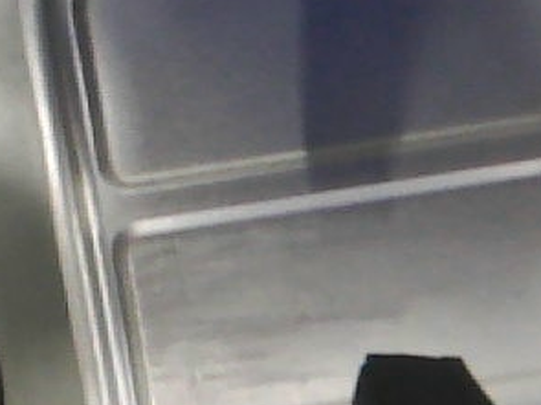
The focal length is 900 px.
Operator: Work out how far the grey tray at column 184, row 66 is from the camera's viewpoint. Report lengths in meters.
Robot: approximately 0.151 meters
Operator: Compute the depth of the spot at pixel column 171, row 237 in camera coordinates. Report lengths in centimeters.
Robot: approximately 15.8 centimeters
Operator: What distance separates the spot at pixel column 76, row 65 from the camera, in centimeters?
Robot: approximately 14.7 centimeters
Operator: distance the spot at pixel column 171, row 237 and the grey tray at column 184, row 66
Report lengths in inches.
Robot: approximately 1.2 inches
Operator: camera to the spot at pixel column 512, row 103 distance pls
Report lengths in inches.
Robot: approximately 6.4 inches
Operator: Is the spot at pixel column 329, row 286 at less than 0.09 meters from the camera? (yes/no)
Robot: no
